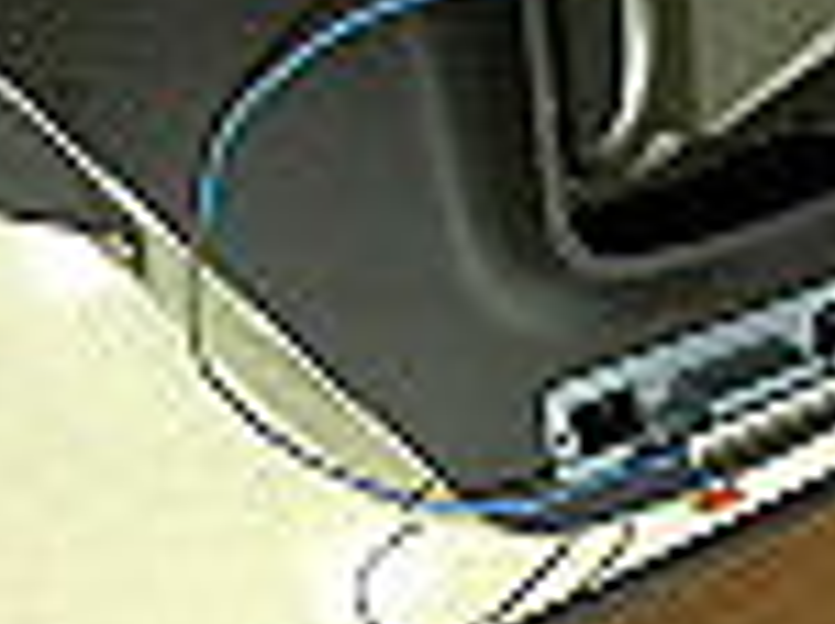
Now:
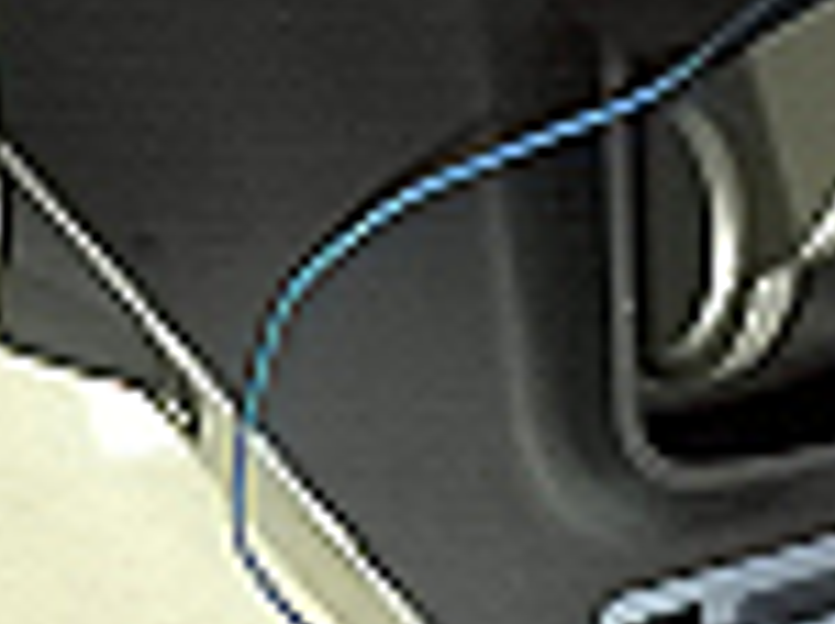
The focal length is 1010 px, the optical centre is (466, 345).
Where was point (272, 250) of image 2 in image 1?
[201, 86]
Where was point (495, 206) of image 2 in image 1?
[413, 22]
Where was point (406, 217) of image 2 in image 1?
[336, 49]
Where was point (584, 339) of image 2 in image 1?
[510, 148]
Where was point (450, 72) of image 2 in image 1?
out of view
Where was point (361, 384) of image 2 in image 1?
[301, 210]
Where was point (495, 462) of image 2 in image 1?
[435, 272]
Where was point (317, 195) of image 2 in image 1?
[236, 25]
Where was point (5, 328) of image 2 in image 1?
out of view
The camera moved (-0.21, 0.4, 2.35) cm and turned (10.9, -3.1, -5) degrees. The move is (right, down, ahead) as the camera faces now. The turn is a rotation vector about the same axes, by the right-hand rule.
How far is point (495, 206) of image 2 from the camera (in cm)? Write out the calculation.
Match in image 1: (413, 22)
Lens distortion: small
With the camera's turn undone = (413, 22) rotated by (-10.9, 3.1, 5) degrees = (488, 223)
Disparity in y = 223 - 206 = 17 px
Pixels from centre = 223 - 345 = -122 px
Depth = (focal length * move down - pixels from centre * move ahead) / disparity = (1010 * 0.4 - (-122) * 2.35) / 17 = (404 - (-286.7)) / 17 = 690.7 / 17 = 40.6 cm
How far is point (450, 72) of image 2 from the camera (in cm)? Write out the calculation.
Match in image 1: out of view, so can't triangulate
Depth by eye ≈ 39.7 cm
